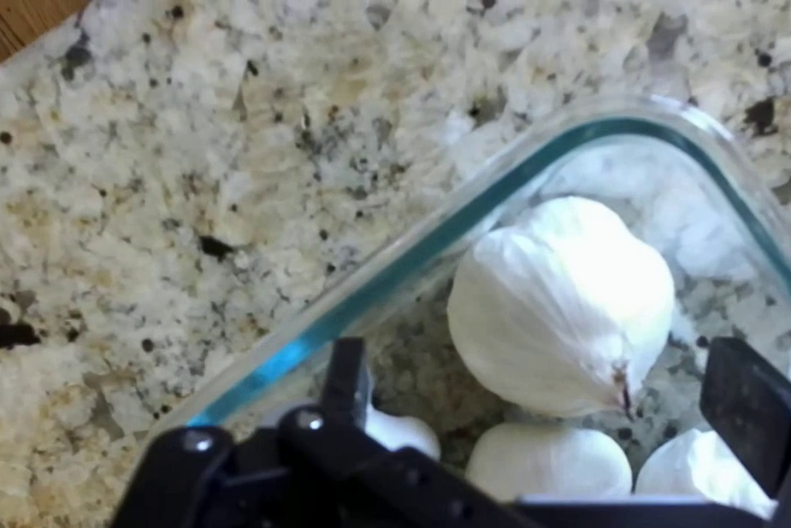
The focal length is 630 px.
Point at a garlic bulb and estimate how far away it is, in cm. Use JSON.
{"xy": [560, 298], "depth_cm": 15.4}
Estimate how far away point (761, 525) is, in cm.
9.0
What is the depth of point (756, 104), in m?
0.181
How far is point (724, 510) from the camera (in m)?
0.095
